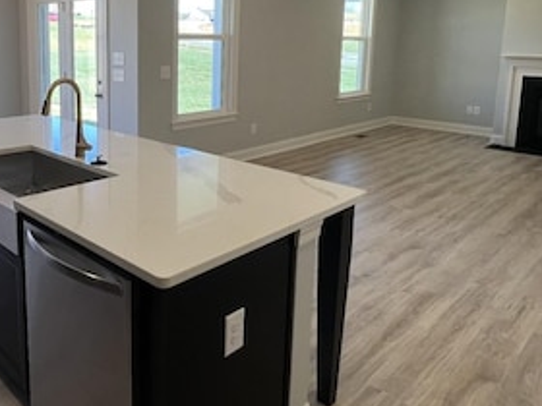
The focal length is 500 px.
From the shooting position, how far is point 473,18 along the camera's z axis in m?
7.89

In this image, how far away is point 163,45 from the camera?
444 cm

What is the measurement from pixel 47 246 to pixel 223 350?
0.62 meters

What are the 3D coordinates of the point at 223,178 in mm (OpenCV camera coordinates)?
(-213, -111, 2049)

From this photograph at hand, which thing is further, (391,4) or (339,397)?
(391,4)

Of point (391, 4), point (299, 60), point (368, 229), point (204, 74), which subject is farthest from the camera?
point (391, 4)

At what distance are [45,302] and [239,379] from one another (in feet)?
2.16

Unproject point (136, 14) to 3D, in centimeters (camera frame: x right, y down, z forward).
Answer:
(-121, -170, 412)

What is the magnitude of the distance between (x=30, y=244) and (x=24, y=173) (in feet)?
3.35

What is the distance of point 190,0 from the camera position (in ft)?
15.7

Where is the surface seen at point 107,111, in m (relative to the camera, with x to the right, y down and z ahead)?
(-1.67, -0.93, 4.72)

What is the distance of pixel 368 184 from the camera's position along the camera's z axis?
5355mm

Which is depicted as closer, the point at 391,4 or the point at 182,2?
the point at 182,2

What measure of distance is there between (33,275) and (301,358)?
3.18 feet

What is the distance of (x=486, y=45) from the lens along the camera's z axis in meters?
7.93

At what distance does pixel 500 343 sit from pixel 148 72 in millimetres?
3221

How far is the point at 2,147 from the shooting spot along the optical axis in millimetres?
2310

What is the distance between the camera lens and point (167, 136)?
15.8ft

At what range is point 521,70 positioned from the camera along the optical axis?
23.5ft

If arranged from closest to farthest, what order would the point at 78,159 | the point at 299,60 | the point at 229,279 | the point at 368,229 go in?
the point at 229,279, the point at 78,159, the point at 368,229, the point at 299,60

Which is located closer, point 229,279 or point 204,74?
point 229,279

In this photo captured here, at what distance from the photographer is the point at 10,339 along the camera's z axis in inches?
75.5

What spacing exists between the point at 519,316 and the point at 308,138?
4147 millimetres
